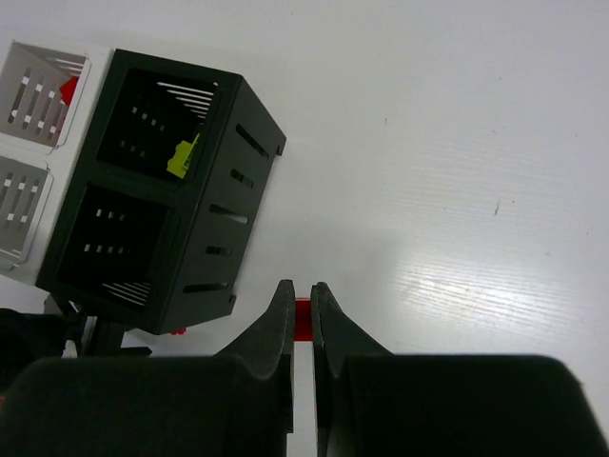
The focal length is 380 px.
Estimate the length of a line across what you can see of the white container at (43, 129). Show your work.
Actual span ≈ 18.7 cm
Edges: (13, 277), (57, 39)
Apparent span = sqrt((57 - 13)^2 + (277 - 39)^2) = 242 px
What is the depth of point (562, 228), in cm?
33.1
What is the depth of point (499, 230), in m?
0.34
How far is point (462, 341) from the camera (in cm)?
33.6
